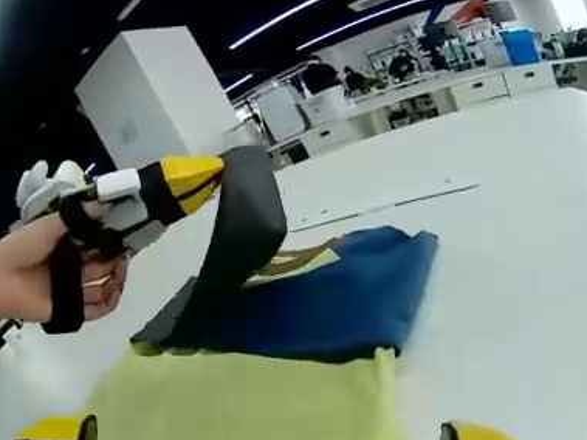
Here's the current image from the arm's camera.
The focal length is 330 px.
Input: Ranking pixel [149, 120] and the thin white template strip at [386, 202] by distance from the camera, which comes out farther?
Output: pixel [149, 120]
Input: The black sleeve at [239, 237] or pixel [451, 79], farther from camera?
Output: pixel [451, 79]
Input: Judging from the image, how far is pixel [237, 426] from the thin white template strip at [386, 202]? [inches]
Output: 13.5 in
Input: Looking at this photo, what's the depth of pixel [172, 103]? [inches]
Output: 103.8 in
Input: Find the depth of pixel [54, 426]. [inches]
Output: 2.6 in
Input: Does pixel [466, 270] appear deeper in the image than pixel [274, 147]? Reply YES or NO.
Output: NO
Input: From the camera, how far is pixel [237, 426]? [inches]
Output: 7.0 in
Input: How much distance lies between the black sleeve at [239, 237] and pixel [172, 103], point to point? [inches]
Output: 110.5 in
